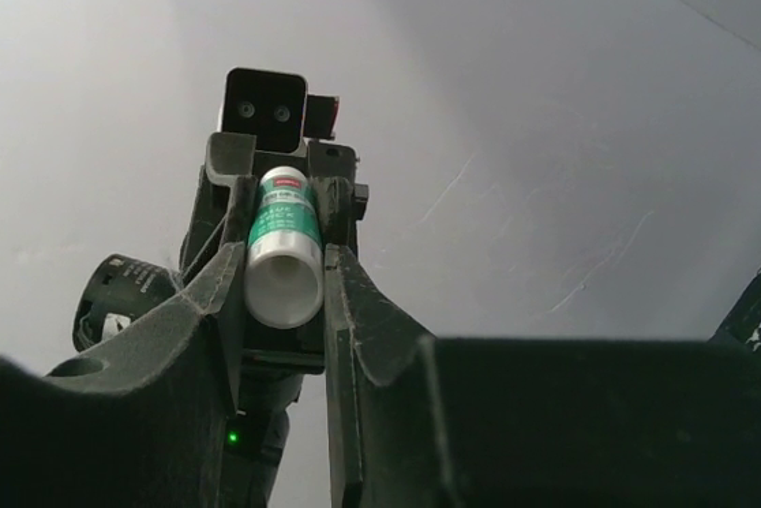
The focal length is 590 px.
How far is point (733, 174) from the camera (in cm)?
67.4
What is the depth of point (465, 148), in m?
0.683
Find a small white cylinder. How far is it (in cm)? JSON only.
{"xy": [284, 254], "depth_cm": 13.4}
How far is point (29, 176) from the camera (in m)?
0.709
